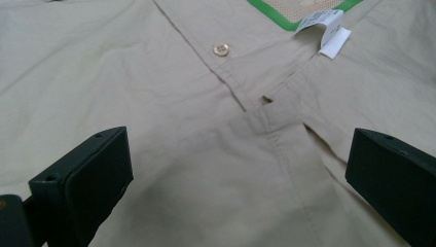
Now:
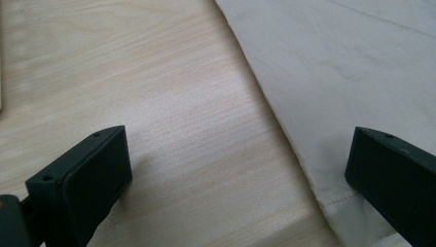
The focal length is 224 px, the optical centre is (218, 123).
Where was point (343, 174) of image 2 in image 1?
moved
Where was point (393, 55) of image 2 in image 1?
out of view
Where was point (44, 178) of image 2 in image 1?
on the gripper
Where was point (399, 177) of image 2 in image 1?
on the gripper
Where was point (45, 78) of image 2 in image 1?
out of view
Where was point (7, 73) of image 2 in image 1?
out of view
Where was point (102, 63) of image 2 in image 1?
out of view
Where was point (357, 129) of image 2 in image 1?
on the gripper
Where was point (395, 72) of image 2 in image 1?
out of view
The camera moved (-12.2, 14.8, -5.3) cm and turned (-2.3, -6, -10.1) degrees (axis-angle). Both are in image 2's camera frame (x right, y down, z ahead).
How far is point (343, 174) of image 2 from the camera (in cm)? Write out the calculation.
Same point in image 1: it moved, so can't triangulate
Depth by eye ~ 9.8 cm
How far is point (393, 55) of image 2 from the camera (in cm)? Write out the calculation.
Same point in image 1: out of view, so can't triangulate
Depth by eye ~ 12.5 cm
